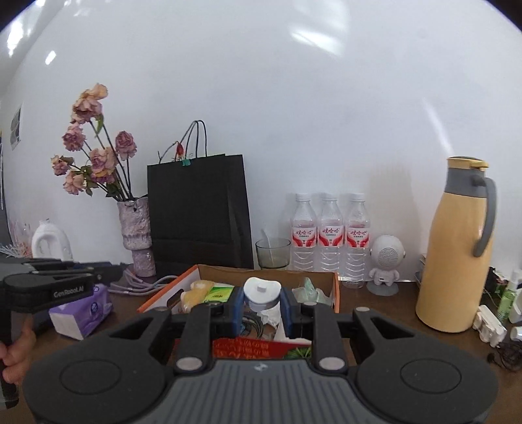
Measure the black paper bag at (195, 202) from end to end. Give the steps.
True size ≈ 25.4 cm
Endpoints: (191, 158), (201, 264)
Apparent size = √((201 − 191)² + (264 − 158)²) = 106 px
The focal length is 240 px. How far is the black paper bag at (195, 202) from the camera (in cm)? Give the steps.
Depth = focal length × true size / apparent size = 240 × 25.4 / 106 = 57.5 cm
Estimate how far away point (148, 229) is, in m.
0.64
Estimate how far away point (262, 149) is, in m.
0.57
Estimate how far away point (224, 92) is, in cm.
55.3
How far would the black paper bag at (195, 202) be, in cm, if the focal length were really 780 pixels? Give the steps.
Depth = focal length × true size / apparent size = 780 × 25.4 / 106 = 186.9 cm
